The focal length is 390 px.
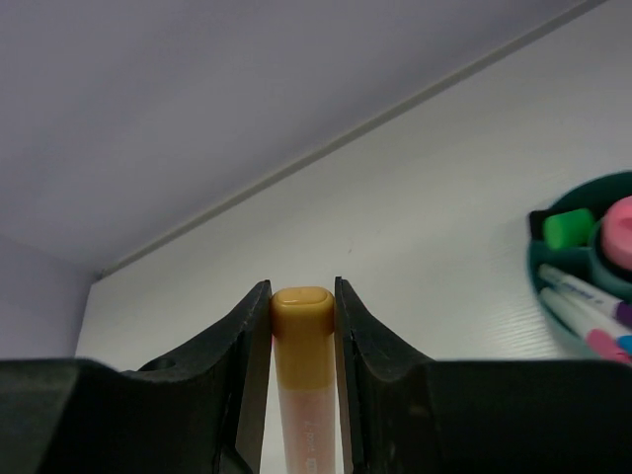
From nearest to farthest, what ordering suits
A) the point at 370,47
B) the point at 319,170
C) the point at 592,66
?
the point at 592,66 < the point at 370,47 < the point at 319,170

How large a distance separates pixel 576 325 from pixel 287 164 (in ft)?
1.715

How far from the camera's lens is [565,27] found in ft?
1.620

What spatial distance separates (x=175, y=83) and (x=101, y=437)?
0.591m

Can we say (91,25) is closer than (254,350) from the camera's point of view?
No

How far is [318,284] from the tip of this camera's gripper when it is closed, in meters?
0.384

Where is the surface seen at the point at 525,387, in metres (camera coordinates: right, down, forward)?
(0.017, 0.012, 0.032)

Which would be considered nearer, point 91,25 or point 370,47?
point 91,25

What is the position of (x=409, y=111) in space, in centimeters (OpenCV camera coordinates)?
(13.6, -19.2, 58.1)

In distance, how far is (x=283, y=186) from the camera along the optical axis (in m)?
0.667

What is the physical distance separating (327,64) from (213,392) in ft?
1.842

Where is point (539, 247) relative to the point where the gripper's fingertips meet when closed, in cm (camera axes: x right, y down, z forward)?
(18.2, -1.3, 16.0)

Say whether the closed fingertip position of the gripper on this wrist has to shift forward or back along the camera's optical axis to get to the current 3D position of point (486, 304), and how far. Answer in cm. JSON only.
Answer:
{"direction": "forward", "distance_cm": 25.1}

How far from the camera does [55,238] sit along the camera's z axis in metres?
0.795

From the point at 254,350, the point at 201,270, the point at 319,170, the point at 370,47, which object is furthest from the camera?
the point at 201,270

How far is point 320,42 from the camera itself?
0.526 m

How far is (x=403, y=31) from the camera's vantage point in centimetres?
52.5

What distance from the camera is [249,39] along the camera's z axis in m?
0.509

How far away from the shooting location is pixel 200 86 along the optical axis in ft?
1.826

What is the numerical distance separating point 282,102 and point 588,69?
39.6 cm

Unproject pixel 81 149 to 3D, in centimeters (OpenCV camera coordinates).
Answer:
(-38.0, -14.5, 62.1)

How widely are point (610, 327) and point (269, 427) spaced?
379 millimetres

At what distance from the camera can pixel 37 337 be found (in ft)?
2.487

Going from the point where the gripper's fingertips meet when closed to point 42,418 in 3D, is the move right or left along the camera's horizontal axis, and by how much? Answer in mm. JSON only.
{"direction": "left", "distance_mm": 17}

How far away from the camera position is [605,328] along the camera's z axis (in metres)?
0.258

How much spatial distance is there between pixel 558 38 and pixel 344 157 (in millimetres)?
320

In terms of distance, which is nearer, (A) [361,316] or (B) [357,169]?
(A) [361,316]
